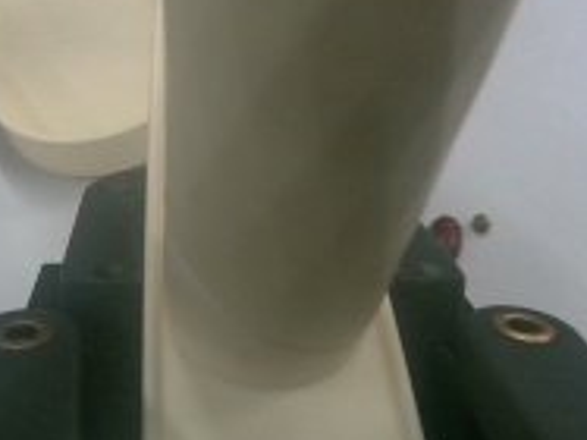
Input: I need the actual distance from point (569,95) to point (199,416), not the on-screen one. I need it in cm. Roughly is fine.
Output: 19
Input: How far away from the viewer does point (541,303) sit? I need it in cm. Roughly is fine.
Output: 18
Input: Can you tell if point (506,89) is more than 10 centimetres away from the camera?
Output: yes
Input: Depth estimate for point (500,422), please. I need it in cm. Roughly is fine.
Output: 7
